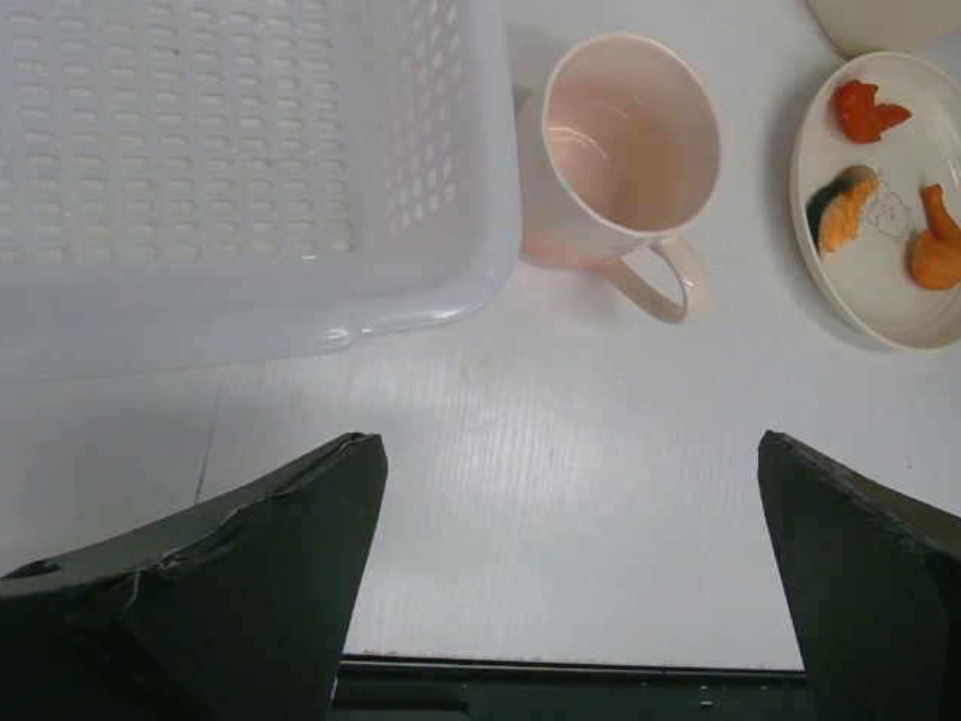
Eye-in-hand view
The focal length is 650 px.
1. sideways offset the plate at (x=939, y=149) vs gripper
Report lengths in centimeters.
Just about 26 centimeters to the right.
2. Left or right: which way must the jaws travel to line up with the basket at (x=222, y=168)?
The basket at (x=222, y=168)? left.
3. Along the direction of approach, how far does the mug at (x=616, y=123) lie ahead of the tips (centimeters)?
Around 22 centimeters to go.
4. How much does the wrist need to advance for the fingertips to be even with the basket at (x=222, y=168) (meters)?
Roughly 0.17 meters.
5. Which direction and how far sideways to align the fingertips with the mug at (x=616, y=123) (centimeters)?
Roughly 2 centimeters to the right.
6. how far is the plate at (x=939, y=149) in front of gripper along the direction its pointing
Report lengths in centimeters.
About 34 centimeters, forward only.
